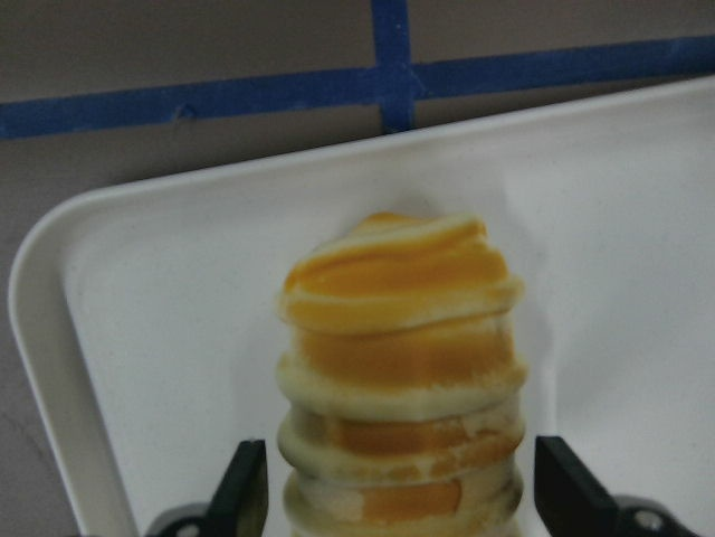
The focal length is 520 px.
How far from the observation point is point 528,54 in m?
0.15

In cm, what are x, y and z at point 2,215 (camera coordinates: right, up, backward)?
(-10.5, 1.6, -15.2)

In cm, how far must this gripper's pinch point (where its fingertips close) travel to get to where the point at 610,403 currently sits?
7.1

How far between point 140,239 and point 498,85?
11.3 cm

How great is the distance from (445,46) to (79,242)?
11.8 cm

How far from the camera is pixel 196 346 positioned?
159mm

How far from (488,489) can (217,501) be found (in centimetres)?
6.6

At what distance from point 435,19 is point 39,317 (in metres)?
0.14

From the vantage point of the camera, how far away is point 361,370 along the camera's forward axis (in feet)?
0.40

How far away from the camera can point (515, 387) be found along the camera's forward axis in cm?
12.9

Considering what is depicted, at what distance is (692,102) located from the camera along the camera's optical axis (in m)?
0.14

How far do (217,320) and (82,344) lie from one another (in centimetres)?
4.2

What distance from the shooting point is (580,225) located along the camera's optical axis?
15.4 cm

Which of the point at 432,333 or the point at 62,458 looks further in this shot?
the point at 62,458

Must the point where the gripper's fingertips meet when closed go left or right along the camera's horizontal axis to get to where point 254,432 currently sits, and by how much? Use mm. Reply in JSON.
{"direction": "left", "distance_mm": 46}

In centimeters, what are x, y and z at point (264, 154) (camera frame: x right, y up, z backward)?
(-2.7, 3.3, -15.1)

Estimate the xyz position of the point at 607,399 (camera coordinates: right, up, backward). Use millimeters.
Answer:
(80, -42, -166)

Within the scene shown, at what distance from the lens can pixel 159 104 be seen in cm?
14.7

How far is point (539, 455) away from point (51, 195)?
6.23 inches

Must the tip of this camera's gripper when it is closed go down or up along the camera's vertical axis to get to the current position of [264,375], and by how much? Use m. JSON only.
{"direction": "up", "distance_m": 0.025}

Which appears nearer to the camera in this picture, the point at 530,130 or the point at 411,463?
the point at 411,463

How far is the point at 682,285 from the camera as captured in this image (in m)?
0.16

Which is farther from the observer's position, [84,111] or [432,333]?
[84,111]

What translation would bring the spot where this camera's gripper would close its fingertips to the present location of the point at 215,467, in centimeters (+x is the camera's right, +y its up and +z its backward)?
(-5.9, -0.6, -0.7)

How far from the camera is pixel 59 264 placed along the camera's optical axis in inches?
5.92
